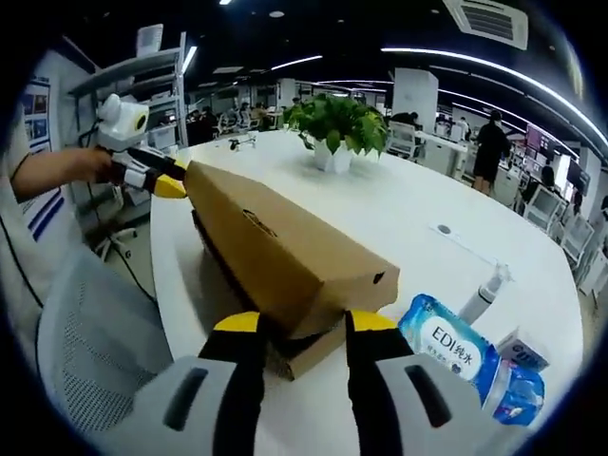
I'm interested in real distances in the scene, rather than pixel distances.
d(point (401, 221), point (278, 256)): 16.7 inches
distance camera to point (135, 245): 56.1 inches
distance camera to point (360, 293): 4.6 inches
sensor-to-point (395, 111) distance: 176.6 inches
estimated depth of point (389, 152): 128.3 inches
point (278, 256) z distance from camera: 4.4 inches
